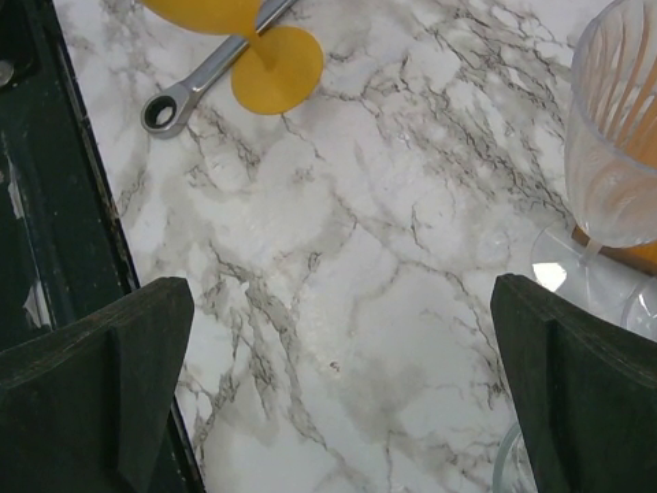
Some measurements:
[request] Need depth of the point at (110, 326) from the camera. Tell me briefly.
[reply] The point at (110, 326) sits 10.8 cm from the camera.
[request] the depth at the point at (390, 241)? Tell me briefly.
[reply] The point at (390, 241) lies at roughly 34.3 cm from the camera.
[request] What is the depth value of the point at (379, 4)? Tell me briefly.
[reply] The point at (379, 4) lies at roughly 39.0 cm from the camera.
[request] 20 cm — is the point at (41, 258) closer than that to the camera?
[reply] no
